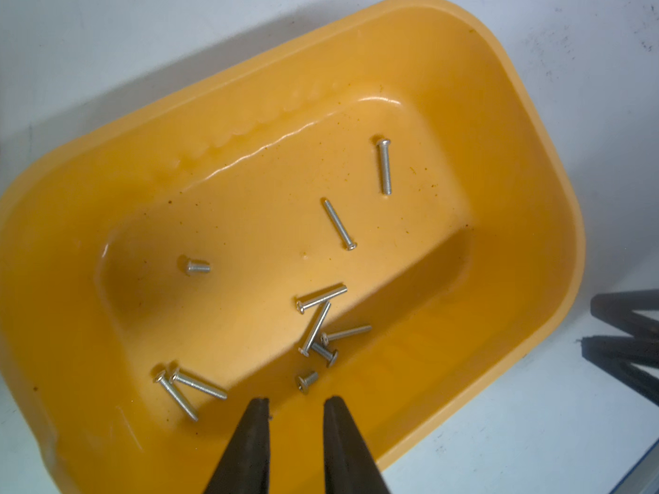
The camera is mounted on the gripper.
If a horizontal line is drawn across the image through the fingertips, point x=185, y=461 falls below it.
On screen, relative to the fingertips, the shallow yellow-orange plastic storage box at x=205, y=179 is higher.
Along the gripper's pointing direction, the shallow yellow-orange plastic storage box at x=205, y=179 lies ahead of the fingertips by 12 cm.
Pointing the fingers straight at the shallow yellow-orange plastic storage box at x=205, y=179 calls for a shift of 5 cm to the left and 3 cm up.
